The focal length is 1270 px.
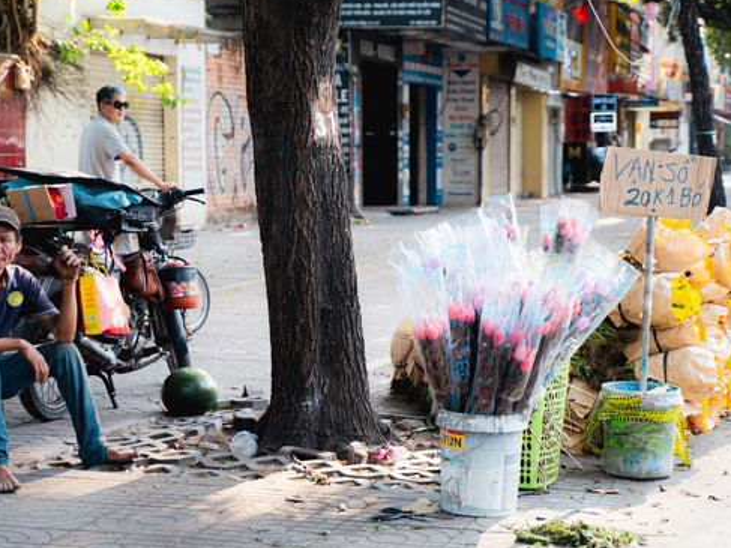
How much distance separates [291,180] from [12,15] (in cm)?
1227

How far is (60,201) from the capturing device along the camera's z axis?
23.1 feet

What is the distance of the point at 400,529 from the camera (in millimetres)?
5282

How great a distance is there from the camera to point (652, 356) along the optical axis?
6944 millimetres

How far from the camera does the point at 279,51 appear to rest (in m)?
6.33

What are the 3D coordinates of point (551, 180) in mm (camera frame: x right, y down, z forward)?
(5978, -2989, 40708)

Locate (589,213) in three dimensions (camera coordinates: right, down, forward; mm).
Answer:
(1051, -282, 5954)

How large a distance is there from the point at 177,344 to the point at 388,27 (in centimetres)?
1781

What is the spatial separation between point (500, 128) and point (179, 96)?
17.7 metres

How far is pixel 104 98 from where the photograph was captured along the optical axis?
8.83 meters

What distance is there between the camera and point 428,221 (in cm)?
2594

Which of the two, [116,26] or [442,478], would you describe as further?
[116,26]

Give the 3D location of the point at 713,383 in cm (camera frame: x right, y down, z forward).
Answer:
(189, 59, 687)

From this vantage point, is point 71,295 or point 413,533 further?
point 71,295

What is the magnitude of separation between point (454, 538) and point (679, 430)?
1.95 metres

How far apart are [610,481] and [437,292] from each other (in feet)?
4.69

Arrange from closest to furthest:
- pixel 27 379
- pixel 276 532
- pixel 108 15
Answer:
1. pixel 276 532
2. pixel 27 379
3. pixel 108 15

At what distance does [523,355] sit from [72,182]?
3229 millimetres

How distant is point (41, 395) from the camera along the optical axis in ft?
24.2

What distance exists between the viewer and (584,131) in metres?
44.4

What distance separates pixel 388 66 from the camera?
2937 centimetres

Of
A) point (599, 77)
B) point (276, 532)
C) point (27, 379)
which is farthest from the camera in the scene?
point (599, 77)

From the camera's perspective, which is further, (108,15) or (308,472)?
(108,15)
